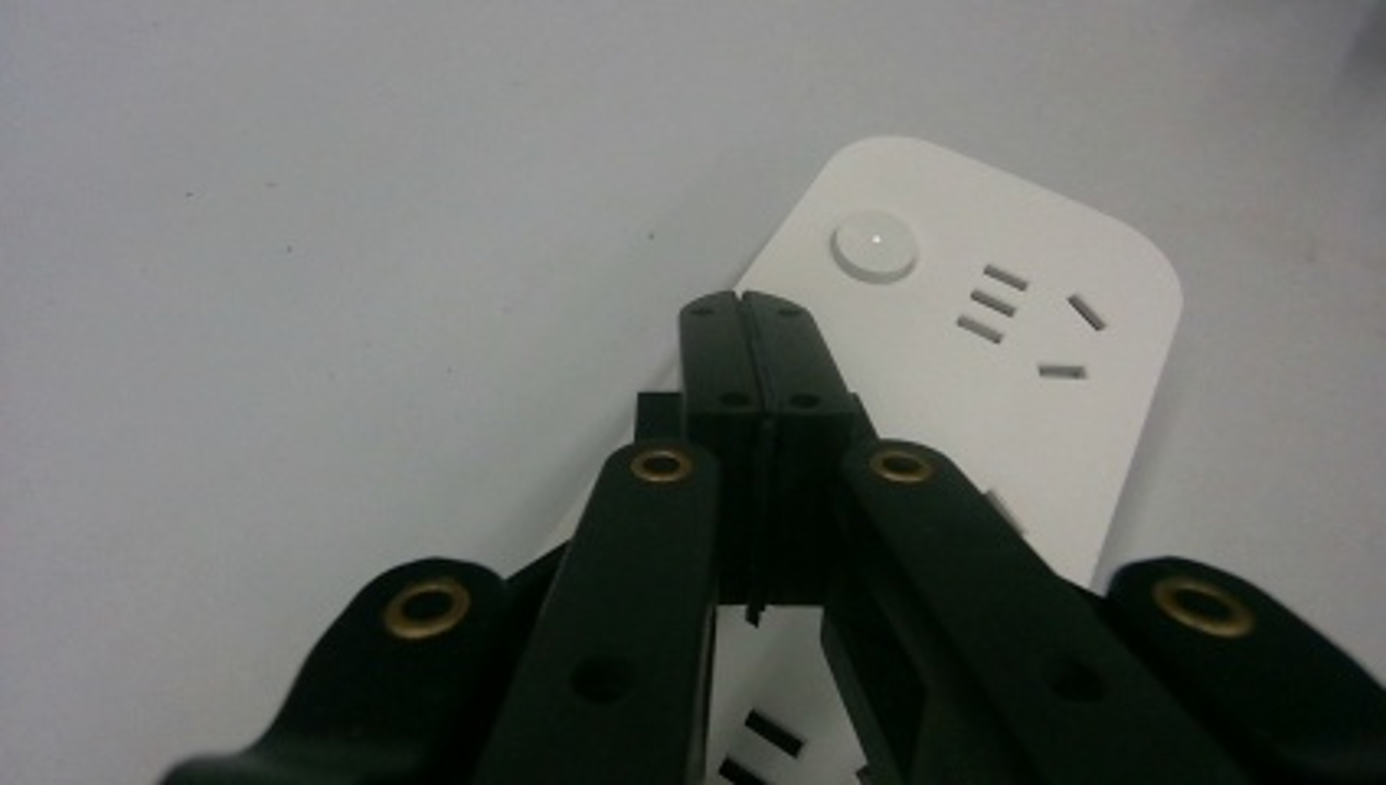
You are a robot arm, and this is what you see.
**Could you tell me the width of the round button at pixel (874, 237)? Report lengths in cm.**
1.5 cm

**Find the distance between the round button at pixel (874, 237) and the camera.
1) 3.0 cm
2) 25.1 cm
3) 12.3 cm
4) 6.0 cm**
3

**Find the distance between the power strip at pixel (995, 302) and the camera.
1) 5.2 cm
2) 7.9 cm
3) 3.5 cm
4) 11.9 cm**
4

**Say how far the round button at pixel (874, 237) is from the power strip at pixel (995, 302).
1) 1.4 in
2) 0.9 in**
2

